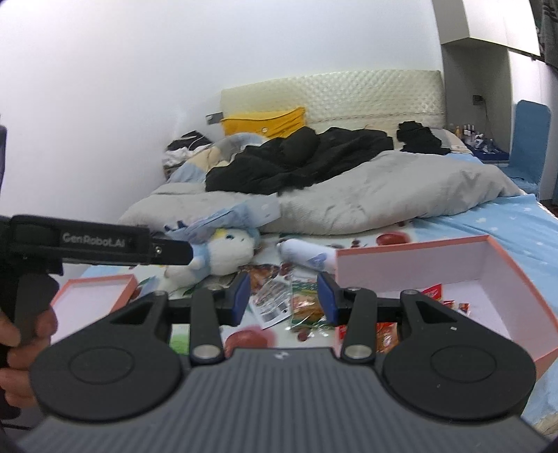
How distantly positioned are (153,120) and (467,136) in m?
2.529

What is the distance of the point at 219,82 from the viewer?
195.8 cm

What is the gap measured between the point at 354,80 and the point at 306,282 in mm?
1736

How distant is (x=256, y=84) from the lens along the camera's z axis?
1.866 meters

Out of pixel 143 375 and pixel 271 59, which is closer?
pixel 143 375

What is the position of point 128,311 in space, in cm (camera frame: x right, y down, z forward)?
(-5.3, 3.2, 7.2)

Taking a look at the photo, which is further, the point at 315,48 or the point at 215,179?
the point at 315,48

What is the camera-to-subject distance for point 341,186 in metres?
0.819

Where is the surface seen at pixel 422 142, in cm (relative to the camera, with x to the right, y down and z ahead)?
(79.5, -42.2, 129.1)

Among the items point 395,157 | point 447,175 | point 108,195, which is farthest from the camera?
point 108,195

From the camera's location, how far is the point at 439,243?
433 mm

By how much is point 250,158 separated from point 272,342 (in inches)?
26.53

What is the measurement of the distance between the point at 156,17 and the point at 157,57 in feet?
1.355

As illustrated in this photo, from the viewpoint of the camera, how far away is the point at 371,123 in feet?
5.962

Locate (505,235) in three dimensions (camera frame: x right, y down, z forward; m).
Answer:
(0.637, 0.056, 0.536)

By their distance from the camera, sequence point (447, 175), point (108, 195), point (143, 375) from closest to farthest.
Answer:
point (143, 375)
point (447, 175)
point (108, 195)

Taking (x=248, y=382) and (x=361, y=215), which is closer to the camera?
(x=248, y=382)

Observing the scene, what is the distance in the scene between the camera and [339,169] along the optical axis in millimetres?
905

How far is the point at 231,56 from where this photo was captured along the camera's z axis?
6.041 ft

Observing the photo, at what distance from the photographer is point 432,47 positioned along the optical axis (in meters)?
1.490

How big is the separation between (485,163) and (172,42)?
2.741 m

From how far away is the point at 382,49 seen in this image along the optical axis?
5.278ft

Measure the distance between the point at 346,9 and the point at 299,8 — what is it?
1.231 feet
